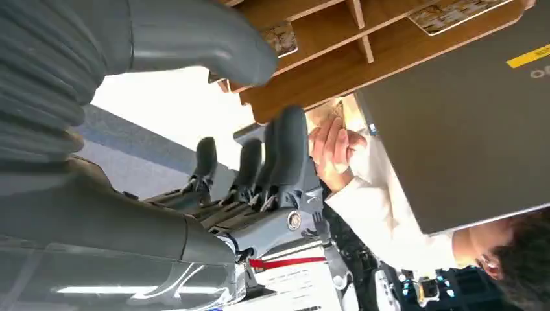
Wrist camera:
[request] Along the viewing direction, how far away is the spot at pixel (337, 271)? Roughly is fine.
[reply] 180cm.
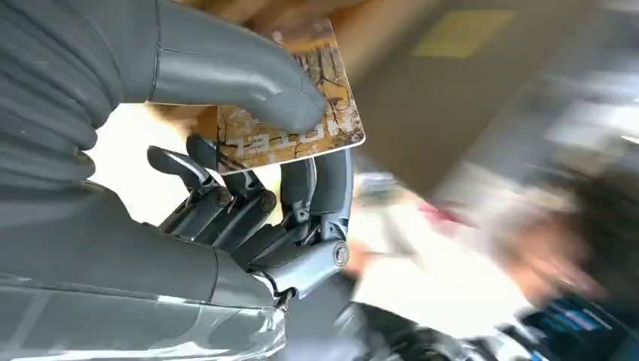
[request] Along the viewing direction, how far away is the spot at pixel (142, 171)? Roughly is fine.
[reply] 36cm.
